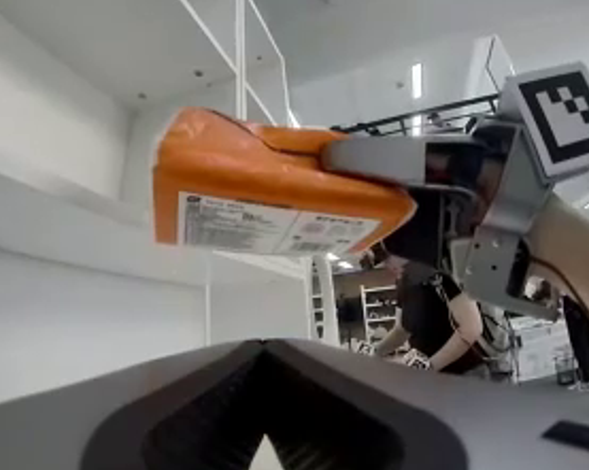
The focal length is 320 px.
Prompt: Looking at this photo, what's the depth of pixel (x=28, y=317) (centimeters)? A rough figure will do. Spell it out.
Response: Thirty-three centimetres

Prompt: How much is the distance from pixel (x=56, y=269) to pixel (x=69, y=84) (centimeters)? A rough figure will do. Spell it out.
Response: Thirty-one centimetres

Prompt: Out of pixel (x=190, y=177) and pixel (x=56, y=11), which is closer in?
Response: Pixel (x=190, y=177)

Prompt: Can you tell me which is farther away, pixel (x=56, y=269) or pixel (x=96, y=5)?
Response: Pixel (x=56, y=269)

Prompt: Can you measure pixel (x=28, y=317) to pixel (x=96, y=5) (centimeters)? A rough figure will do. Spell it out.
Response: Forty-three centimetres

